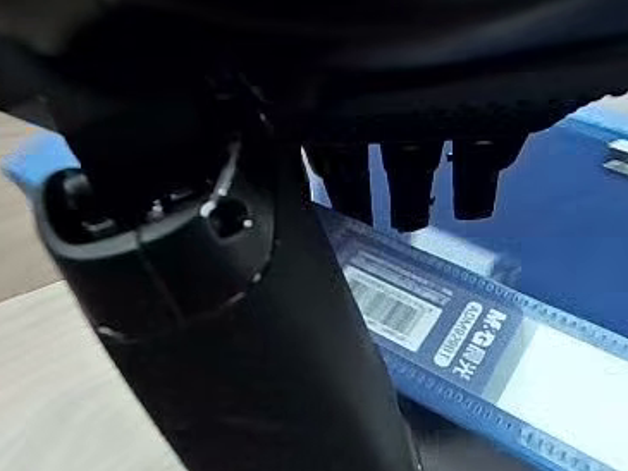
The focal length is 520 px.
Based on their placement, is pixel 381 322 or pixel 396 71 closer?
pixel 396 71

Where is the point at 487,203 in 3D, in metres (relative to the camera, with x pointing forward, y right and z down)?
(0.131, 0.044, -0.008)

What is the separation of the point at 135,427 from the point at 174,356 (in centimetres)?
27.9

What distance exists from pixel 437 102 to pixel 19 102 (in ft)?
0.159

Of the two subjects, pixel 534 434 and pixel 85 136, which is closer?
pixel 85 136

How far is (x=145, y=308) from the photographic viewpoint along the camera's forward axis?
62 millimetres

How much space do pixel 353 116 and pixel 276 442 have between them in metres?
0.046

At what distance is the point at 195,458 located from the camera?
7.5cm

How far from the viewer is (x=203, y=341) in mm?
63

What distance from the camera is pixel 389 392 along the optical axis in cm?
8.9

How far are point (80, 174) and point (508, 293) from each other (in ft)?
0.318

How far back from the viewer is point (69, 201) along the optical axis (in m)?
0.067

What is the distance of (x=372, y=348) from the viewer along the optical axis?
0.282ft

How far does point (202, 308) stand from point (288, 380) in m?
0.016

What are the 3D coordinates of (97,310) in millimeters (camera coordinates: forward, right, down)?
(64, -26, 9)

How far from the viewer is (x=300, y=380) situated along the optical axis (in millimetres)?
70

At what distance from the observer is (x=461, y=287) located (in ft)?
0.419

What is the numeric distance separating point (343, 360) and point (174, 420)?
0.080 ft

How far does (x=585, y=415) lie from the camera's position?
10.7 cm

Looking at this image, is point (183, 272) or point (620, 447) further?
point (620, 447)

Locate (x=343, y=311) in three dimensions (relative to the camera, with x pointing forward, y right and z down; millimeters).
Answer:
(77, 4, 11)
